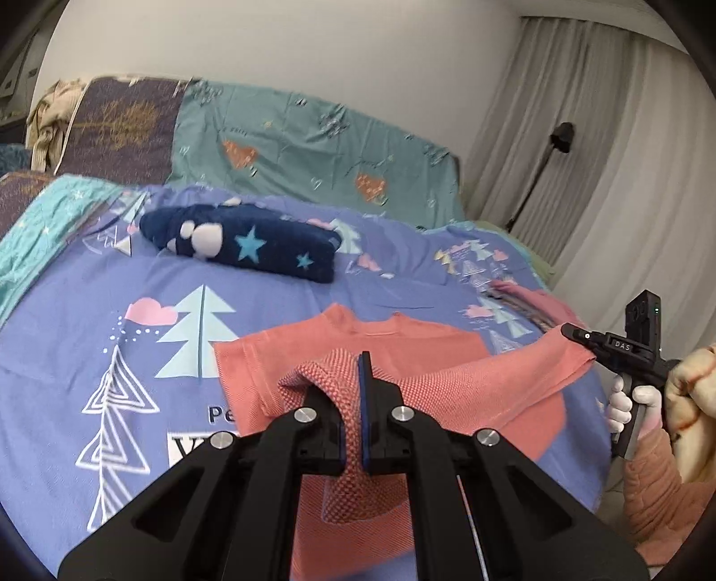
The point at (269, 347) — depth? 29.6cm.
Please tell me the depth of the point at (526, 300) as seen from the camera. 61.8cm.
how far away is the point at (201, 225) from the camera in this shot 40.9cm.
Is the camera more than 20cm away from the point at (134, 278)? Yes.
